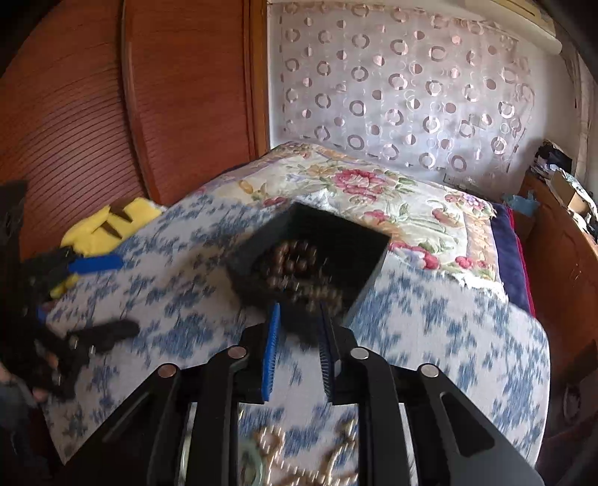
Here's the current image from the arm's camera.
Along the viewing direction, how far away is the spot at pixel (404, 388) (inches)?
2.6 inches
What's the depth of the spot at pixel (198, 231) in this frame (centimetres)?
34.2 centimetres
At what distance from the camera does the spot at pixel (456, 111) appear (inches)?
48.7 inches
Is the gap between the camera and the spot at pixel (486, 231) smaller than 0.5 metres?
no
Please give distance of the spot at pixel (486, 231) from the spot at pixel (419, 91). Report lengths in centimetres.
127.9 centimetres
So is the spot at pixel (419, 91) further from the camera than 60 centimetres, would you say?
yes
